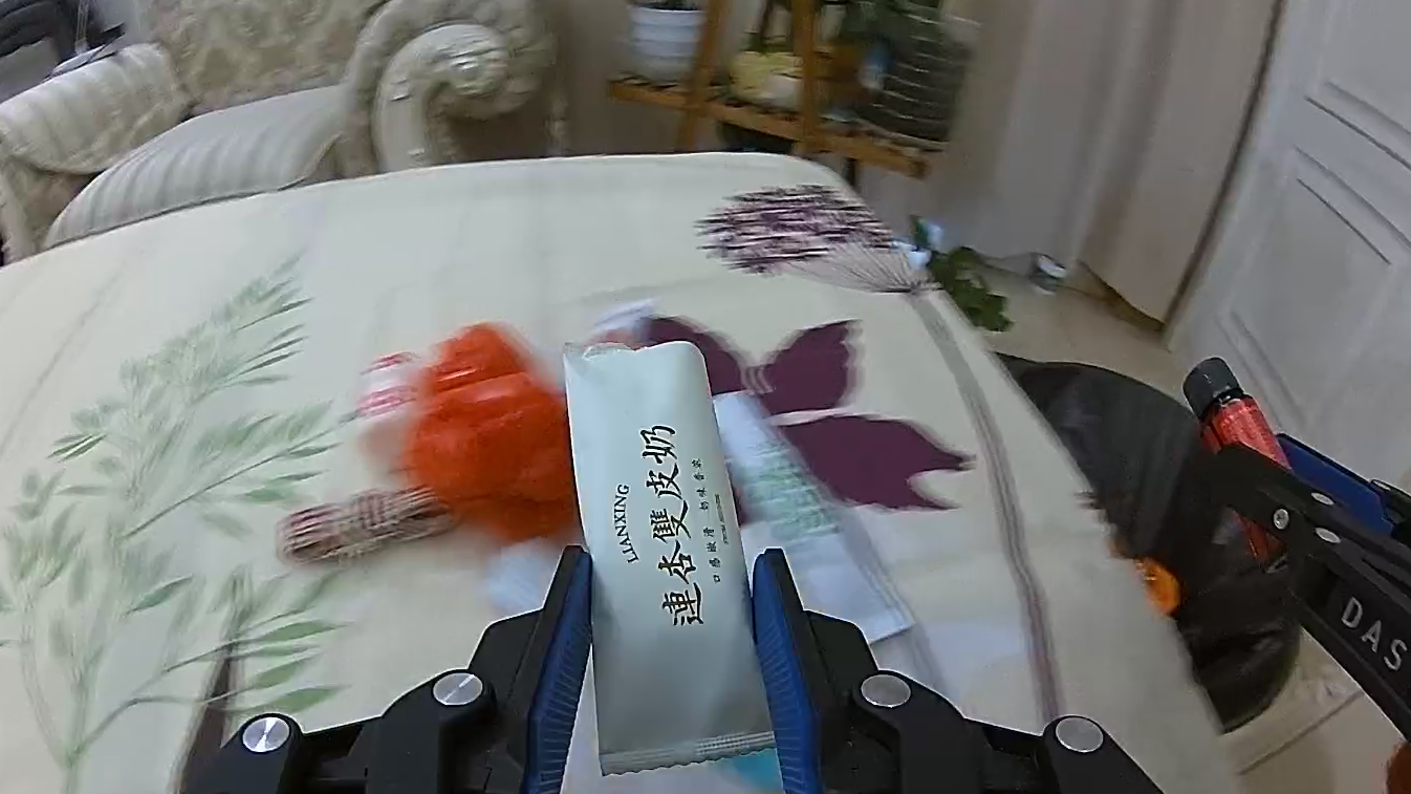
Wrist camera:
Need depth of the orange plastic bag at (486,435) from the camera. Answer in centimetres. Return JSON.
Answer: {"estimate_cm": 16.2}
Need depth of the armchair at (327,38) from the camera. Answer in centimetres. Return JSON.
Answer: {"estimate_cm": 114.9}
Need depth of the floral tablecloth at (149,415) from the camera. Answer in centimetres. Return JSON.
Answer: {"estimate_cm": 20.8}
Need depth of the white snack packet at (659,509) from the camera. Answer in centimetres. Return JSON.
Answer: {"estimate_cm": 12.1}
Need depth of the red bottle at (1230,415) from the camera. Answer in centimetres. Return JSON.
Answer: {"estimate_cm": 14.5}
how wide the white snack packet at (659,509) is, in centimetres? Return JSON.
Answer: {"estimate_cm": 2.8}
